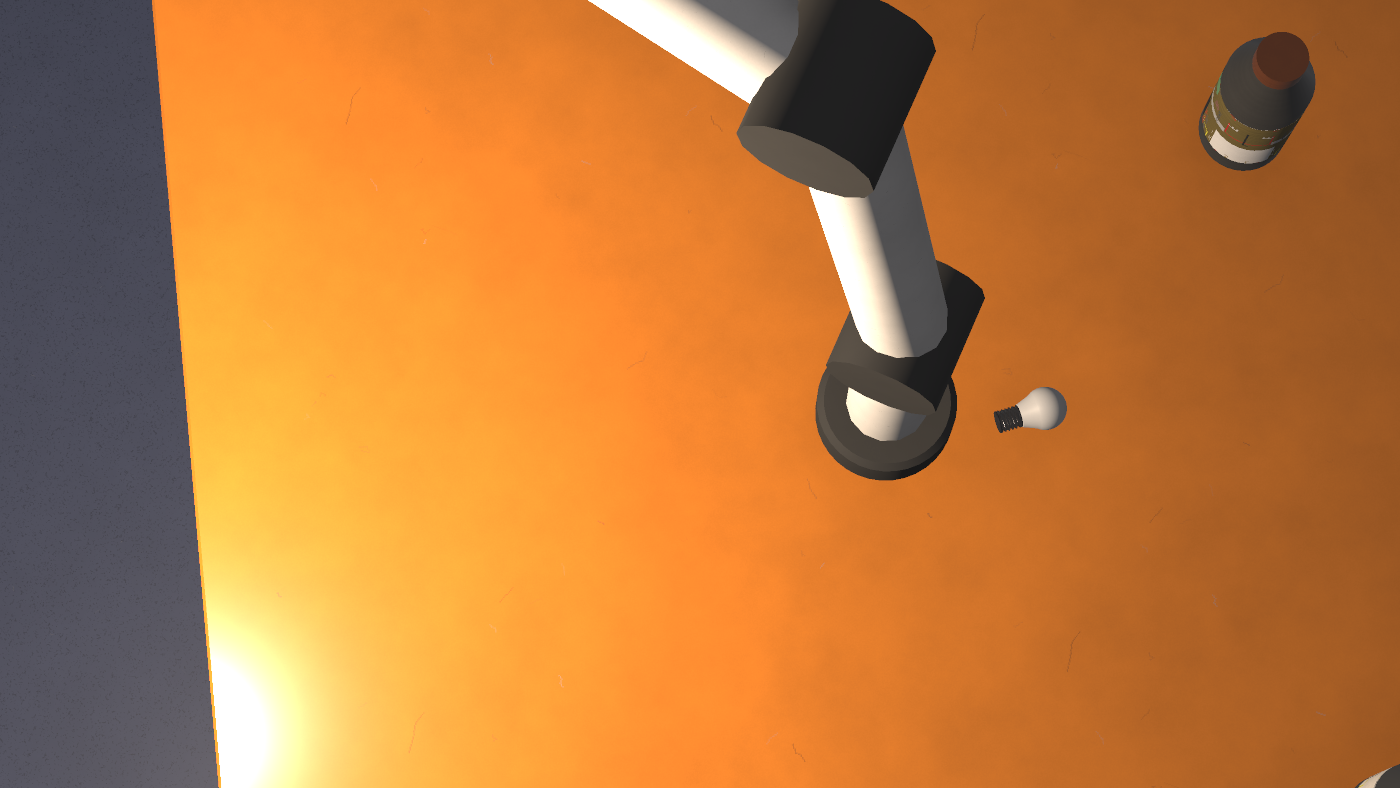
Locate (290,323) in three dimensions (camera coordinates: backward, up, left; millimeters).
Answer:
(-1743, 42, 246)

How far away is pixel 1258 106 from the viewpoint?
1.666m

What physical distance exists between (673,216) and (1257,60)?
1.183 ft

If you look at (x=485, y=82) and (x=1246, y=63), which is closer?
(x=1246, y=63)

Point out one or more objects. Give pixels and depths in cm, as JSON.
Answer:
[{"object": "bulb", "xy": [1034, 411], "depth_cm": 170.5}]

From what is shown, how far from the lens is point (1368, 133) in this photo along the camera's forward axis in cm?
176.7

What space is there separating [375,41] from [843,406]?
372 millimetres

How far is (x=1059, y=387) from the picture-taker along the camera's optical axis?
1.732m

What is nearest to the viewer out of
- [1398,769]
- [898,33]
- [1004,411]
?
[898,33]

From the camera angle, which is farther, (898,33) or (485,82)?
(485,82)

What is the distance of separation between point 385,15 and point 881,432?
0.410m

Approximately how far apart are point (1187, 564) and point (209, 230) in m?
0.619

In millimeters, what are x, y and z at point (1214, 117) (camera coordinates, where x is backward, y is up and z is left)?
(-1720, 164, -305)

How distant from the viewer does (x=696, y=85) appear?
177.6cm

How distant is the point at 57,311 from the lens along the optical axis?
2.605 metres

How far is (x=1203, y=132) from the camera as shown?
1755 mm

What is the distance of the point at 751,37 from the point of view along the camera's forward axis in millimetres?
1213

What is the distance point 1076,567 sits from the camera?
1.707 meters
